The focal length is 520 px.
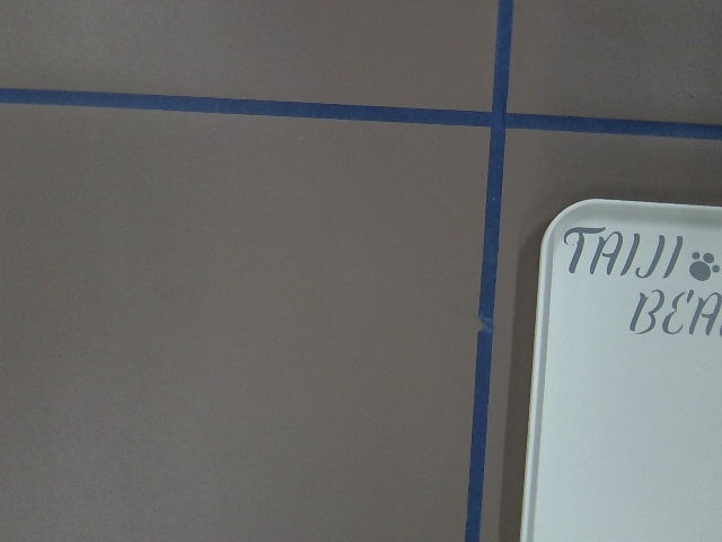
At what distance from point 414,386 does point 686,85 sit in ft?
0.879

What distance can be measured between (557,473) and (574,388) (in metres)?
0.058

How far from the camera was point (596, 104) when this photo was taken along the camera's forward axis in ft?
1.133

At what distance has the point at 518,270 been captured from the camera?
35.0 centimetres

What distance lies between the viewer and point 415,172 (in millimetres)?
349

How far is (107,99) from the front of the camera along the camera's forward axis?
35.3 cm

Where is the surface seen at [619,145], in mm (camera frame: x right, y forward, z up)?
(170, 346, 85)

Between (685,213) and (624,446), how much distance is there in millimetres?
158

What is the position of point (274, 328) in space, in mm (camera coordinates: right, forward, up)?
(-59, 354, -36)

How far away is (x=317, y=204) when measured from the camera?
1.154ft

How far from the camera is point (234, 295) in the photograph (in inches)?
13.96

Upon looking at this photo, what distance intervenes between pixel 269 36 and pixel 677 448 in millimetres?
386

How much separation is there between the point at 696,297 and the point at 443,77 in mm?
221

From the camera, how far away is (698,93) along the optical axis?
34.4 centimetres

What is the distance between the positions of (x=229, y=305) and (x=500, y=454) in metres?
0.208

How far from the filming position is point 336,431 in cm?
35.5

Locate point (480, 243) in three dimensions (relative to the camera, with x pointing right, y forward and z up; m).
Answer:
(0.079, 0.350, 0.020)

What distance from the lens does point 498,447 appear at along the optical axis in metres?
0.353
